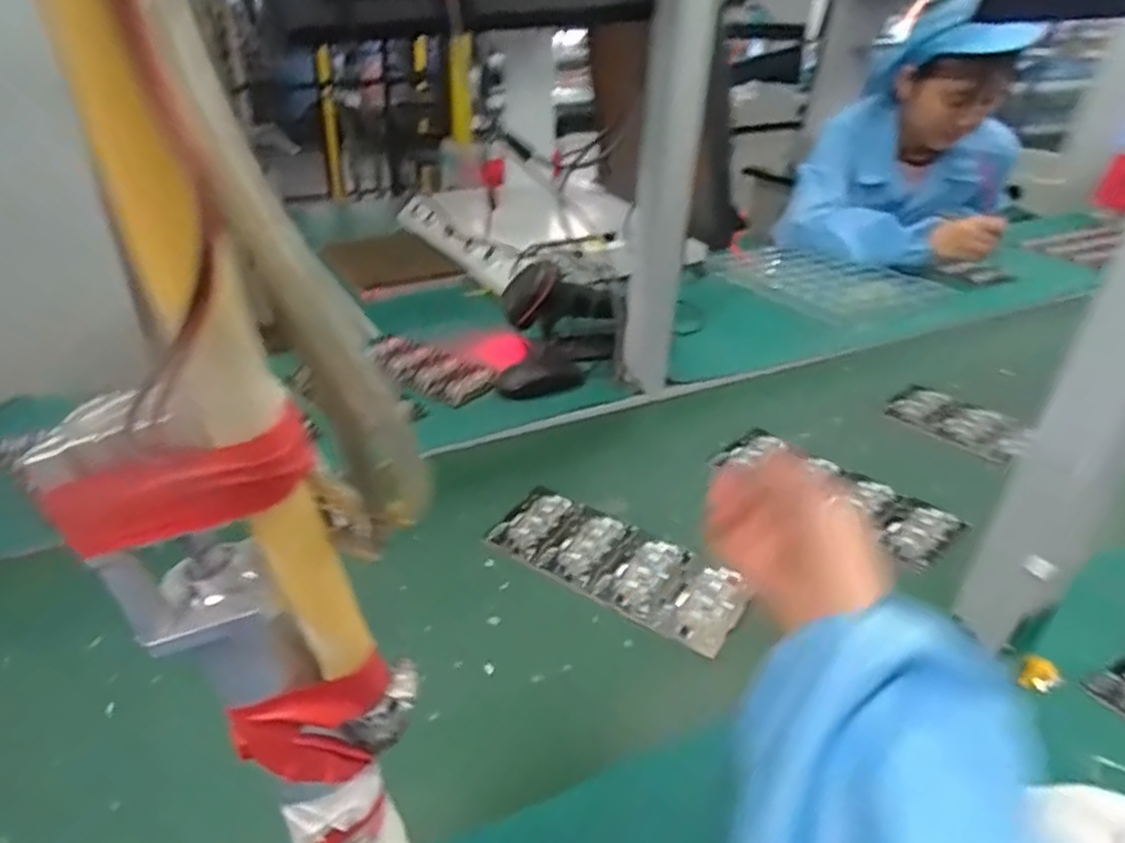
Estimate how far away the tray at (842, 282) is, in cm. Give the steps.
Endpoints: (707, 261), (930, 304)
Physical span ≈ 38.8 cm
Span in pixels = √((930 - 707)² + (304 - 261)²) = 227 px
Focal length ≈ 680 px
Depth = focal length · physical span / span in pixels = 680 · 38.8 / 227 = 116.2 cm
